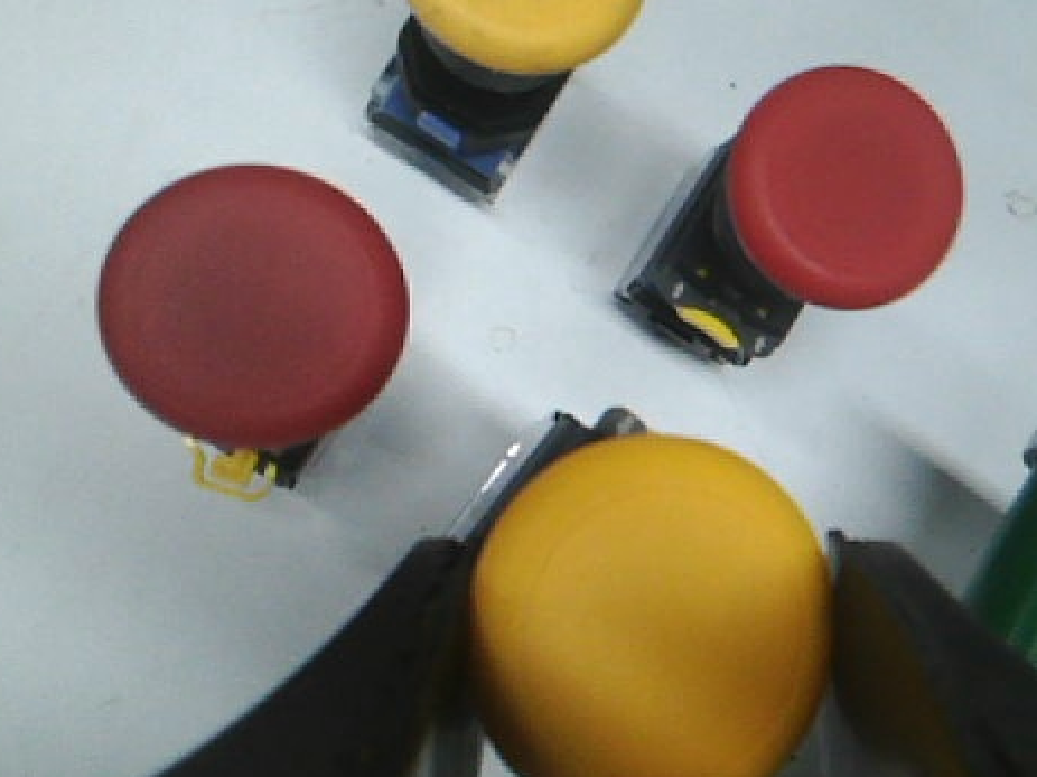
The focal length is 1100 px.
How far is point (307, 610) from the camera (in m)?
0.212
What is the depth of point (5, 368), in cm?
20.3
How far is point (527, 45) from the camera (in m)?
0.157
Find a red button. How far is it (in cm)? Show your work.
Pixel: (251, 283)
Edge pixels: (253, 166), (253, 446)
Size in pixels = 446 − 166 = 280 px
Actual size ≈ 3.7 cm
Distance from the camera = focal length × actual size / size in pixels = 1100 × 3.7 / 280 = 14.5 cm
